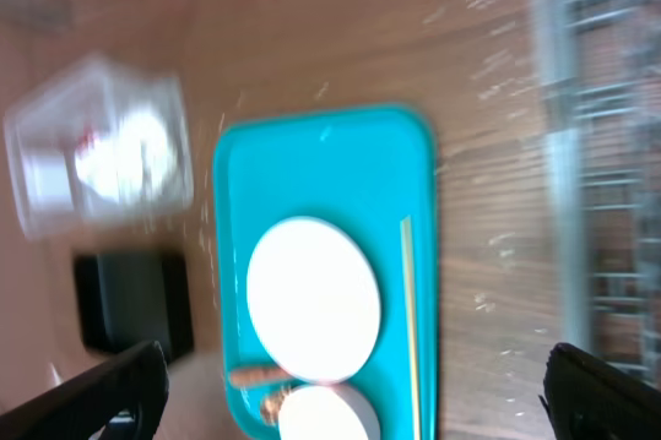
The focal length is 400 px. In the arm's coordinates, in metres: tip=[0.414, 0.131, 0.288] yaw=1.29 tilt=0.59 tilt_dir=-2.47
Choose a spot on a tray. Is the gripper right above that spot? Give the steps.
Tray: pixel (335, 166)
Spot straight below the gripper: (515, 229)
Gap right in the picture ≈ -0.192 m
Gap up in the picture ≈ 0.058 m
Picture right, in the arm's axes = (cos(yaw), sin(yaw)) = (cos(1.29), sin(1.29)) = (0.277, 0.961)
Picture up, in the arm's axes = (-sin(yaw), cos(yaw)) = (-0.961, 0.277)
Move = gap right × picture right + gap up × picture up = -0.192 × (0.277, 0.961) + 0.058 × (-0.961, 0.277) = (-0.109, -0.168) m
Goal = tip + move = (0.414, 0.131) + (-0.109, -0.168) = (0.305, -0.037) m
Length of the move = √((-0.109)² + (-0.168)²) = 0.200 m
Lined up (within 0.02 m)? 0.200 ≥ 0.02, so no
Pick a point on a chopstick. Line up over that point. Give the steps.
Chopstick: pixel (408, 262)
Spot straight below the gripper: (515, 229)
Gap right in the picture ≈ -0.100 m
Gap up in the picture ≈ -0.040 m
Picture right, in the arm's axes = (cos(yaw), sin(yaw)) = (cos(1.29), sin(1.29)) = (0.277, 0.961)
Picture up, in the arm's axes = (-sin(yaw), cos(yaw)) = (-0.961, 0.277)
Move = gap right × picture right + gap up × picture up = -0.100 × (0.277, 0.961) + (-0.040) × (-0.961, 0.277) = (0.011, -0.107) m
Goal = tip + move = (0.414, 0.131) + (0.011, -0.107) = (0.425, 0.024) m
Length of the move = √(0.011² + (-0.107)²) = 0.108 m
Already lined up (within 0.02 m)? 0.108 ≥ 0.02, so no
